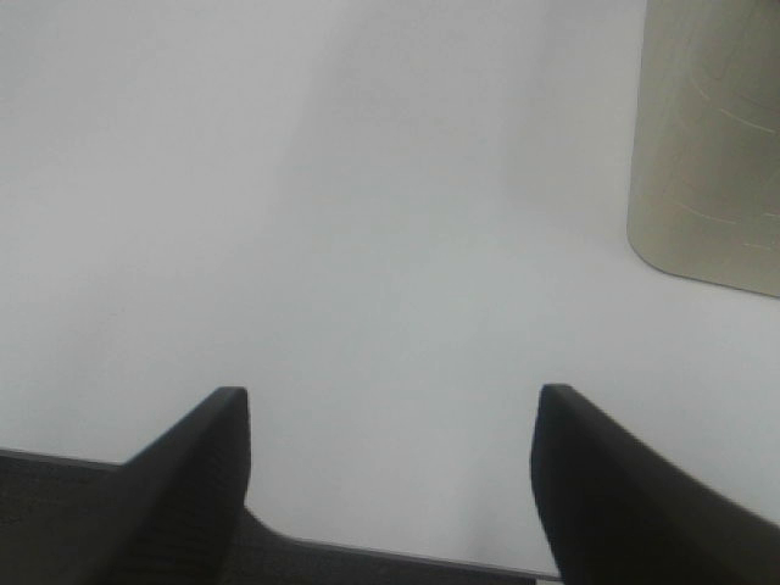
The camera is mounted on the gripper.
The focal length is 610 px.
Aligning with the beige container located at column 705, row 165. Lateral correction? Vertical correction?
right 160 mm, up 13 mm
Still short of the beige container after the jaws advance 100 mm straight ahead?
yes
